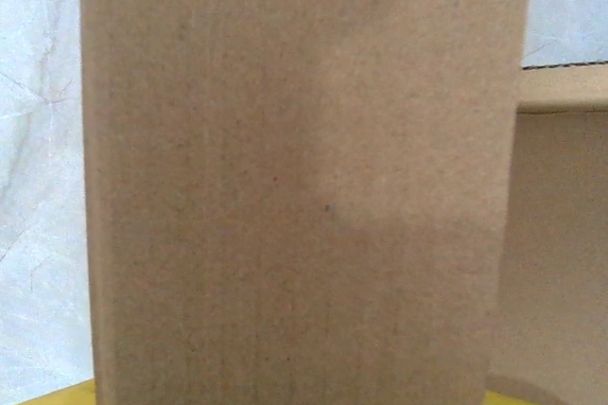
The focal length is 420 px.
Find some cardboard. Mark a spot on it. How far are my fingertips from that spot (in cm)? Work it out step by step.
Where the fingertips would meet: at (265, 386), depth ~ 9.3 cm
Cardboard: at (297, 135), depth ~ 4.7 cm
Forward = object depth - fingertip depth = 4.7 - 9.3 = -4.6 cm
Right of the fingertips ~ 0.3 cm
Down from the fingertips ~ -4.6 cm
Total distance = sqrt(forward**2 + right**2 + down**2) = sqrt((-4.6)**2 + 0.3**2 + (-4.6)**2) = 6.5 cm
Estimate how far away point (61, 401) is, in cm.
7.3
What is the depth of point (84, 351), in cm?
20.2
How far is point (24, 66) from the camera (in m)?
0.18
